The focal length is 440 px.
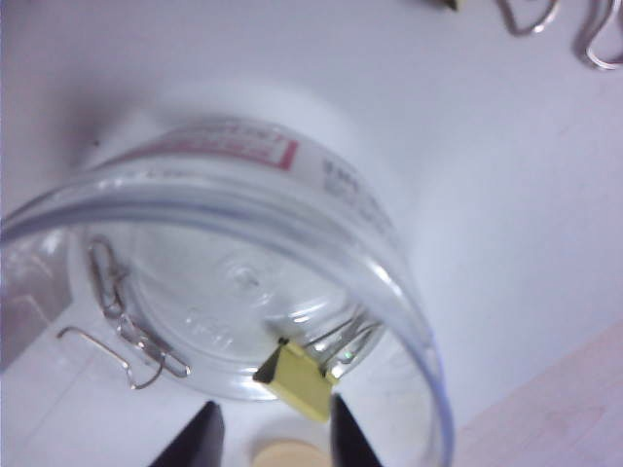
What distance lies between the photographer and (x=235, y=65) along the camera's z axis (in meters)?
0.110

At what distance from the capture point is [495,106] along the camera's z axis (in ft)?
0.369

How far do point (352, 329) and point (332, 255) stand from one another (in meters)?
0.036

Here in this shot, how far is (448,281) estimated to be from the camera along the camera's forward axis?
0.441 feet

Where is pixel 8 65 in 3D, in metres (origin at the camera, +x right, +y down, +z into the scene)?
(-0.079, -0.043, 0.112)

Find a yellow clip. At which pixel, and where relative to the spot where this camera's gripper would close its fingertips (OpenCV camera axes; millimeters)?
(297, 381), offset (2, 8, 42)

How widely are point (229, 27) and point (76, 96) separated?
0.044 m

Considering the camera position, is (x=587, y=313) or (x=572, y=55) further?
(x=587, y=313)

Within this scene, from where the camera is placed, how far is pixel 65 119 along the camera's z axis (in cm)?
11.7

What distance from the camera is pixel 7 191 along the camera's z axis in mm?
127

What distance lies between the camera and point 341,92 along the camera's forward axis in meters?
0.112

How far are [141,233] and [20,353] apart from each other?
0.067 meters

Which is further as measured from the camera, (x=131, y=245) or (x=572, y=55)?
(x=131, y=245)

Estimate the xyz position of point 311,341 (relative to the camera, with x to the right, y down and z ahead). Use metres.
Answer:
(-0.003, 0.035, 0.145)

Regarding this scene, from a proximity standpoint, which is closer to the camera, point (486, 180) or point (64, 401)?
point (486, 180)

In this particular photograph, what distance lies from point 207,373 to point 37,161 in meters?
0.084

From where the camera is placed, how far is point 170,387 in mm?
155

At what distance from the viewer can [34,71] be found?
0.112 metres
